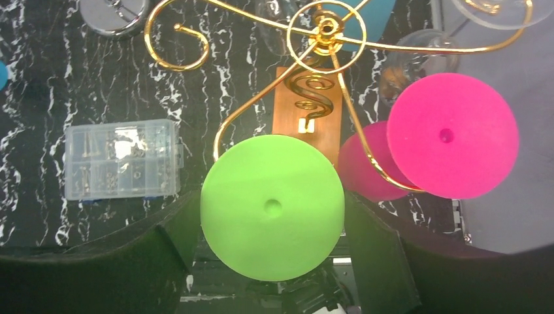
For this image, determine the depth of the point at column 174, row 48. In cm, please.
55.4 centimeters
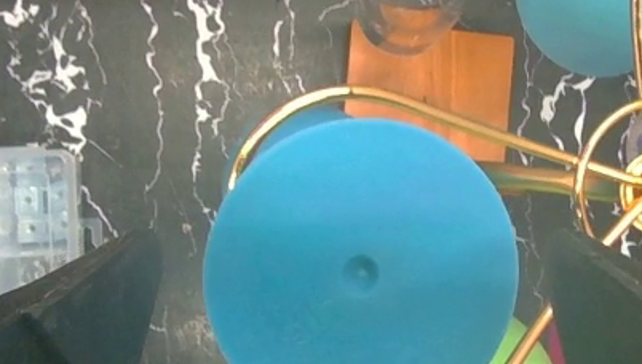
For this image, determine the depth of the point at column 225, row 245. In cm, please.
16.2 centimeters
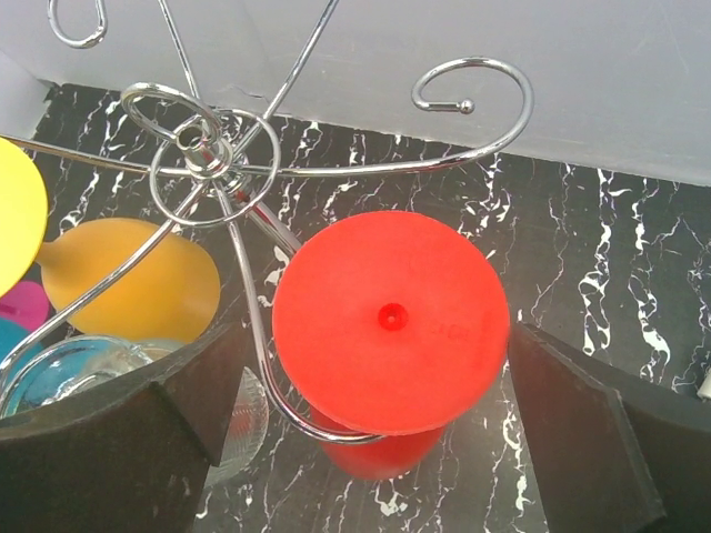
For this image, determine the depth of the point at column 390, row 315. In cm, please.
14.9 centimeters
